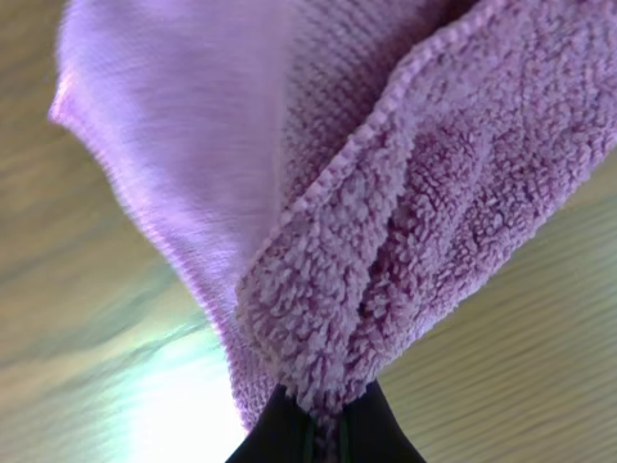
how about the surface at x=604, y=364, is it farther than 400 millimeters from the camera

no

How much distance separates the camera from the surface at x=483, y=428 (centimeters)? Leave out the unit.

17.4

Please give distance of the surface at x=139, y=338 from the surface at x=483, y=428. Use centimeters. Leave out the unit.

14.6

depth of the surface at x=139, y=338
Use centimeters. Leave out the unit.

16.3

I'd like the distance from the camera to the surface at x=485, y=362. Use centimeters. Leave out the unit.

16.9

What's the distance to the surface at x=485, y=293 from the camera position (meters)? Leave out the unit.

0.164

